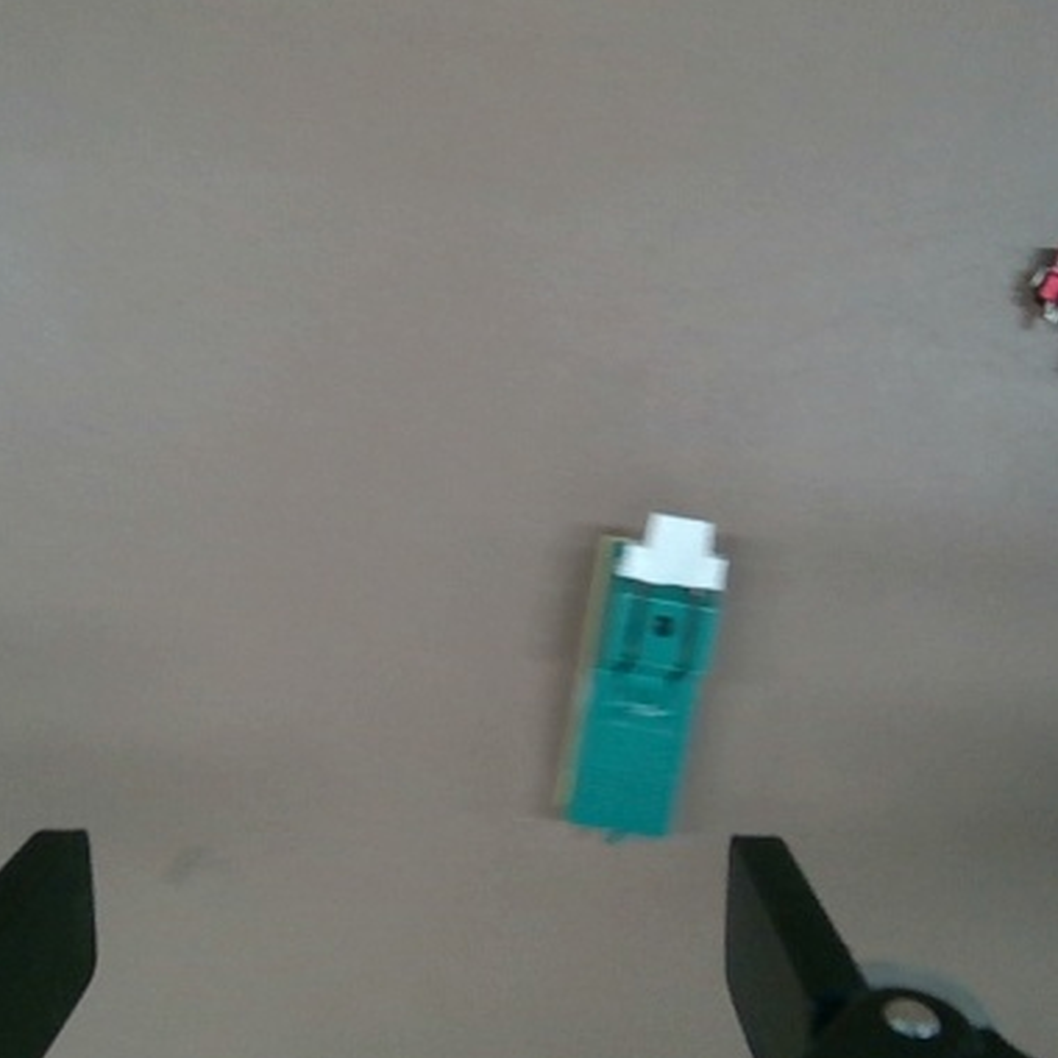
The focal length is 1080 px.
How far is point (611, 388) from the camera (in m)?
0.47
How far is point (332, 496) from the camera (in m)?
0.47
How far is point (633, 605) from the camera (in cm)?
42.8
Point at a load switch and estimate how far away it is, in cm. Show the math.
Position in the image: (644, 683)
Edges: (611, 835), (672, 515)
Size in the image = sqrt((672 - 611)**2 + (835 - 515)**2) = 326 px
Actual size ~ 13.9 cm
Distance from the camera = focal length * actual size / size in the image = 1080 * 13.9 / 326 = 46.0 cm
